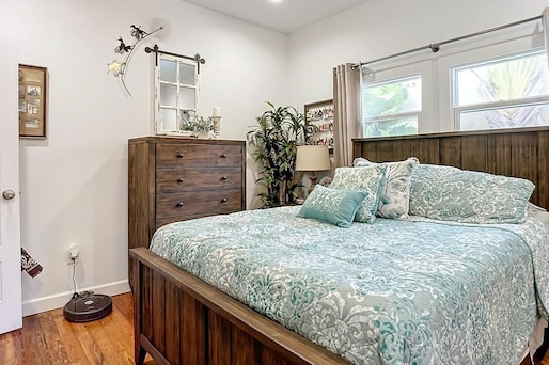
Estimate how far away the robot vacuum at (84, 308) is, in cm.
266.8
